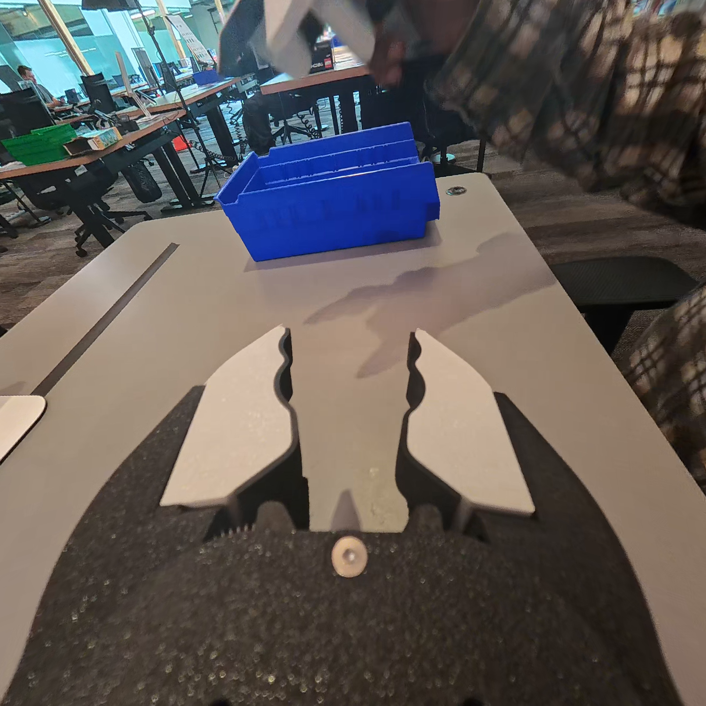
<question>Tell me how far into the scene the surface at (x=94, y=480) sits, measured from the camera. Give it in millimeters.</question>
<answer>Around 255 mm.</answer>
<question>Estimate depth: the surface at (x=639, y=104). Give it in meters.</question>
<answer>It's about 0.238 m away.</answer>
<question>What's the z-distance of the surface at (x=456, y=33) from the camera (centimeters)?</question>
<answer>Depth: 21.8 cm.</answer>
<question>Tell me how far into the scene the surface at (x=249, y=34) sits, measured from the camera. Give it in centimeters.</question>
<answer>Somewhere near 21.0 cm.</answer>
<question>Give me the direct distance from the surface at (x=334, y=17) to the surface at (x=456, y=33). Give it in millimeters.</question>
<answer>Close to 114 mm.</answer>
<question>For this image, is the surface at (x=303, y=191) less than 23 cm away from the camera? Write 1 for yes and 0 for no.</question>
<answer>0</answer>
